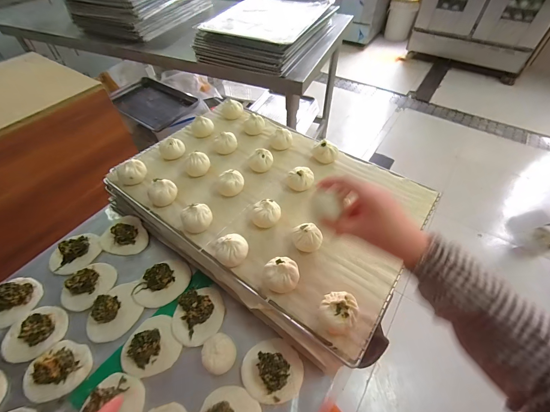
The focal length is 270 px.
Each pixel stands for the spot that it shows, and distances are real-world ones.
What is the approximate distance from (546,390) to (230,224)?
43.7 centimetres

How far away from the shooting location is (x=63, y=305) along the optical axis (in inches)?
18.97

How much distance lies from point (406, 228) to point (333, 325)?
16.1cm

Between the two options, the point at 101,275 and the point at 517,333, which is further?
the point at 101,275

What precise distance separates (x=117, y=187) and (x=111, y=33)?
1.217 metres

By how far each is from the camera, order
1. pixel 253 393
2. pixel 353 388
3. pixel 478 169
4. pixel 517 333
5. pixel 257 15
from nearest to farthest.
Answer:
pixel 517 333 < pixel 253 393 < pixel 353 388 < pixel 257 15 < pixel 478 169

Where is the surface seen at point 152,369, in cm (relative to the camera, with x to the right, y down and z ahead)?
(-19.6, 25.9, 42.3)

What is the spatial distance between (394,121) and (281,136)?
71.55 inches

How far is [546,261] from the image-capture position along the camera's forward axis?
1.349 m

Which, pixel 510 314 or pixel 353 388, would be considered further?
pixel 353 388

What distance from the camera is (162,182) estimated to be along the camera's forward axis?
52.0 cm

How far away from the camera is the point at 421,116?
2.056 meters

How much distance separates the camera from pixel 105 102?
1021 millimetres

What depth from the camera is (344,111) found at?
7.986 feet

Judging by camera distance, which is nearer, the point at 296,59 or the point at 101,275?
the point at 101,275

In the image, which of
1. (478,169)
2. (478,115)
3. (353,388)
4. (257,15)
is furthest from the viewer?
(478,115)

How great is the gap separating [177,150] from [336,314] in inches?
19.10

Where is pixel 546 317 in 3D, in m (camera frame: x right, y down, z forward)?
(0.258, 0.107, 0.261)

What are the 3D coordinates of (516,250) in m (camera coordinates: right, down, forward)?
(1.229, 0.228, 1.400)

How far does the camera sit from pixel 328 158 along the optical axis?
594 mm

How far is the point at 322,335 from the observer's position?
1.249 ft

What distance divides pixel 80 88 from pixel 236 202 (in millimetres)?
860

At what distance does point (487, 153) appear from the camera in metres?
1.918
